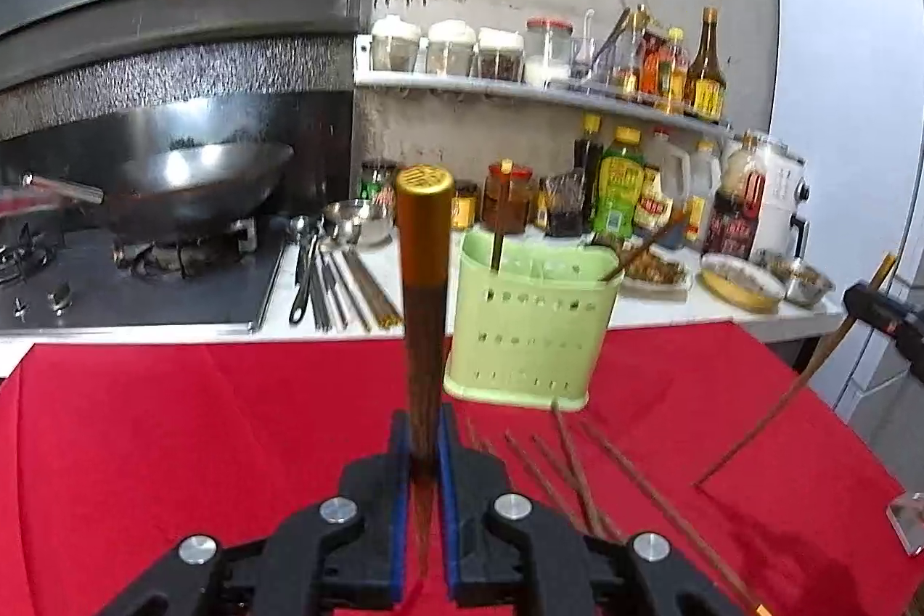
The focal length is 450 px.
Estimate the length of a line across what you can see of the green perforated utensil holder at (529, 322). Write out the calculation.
Actual size ≈ 15.7 cm
Opposite edges: (518, 404), (544, 244)
Size in pixels = √((544 − 518)² + (404 − 244)²) = 162 px
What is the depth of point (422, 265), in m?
0.06
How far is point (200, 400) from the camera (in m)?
0.38
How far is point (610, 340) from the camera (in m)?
0.51
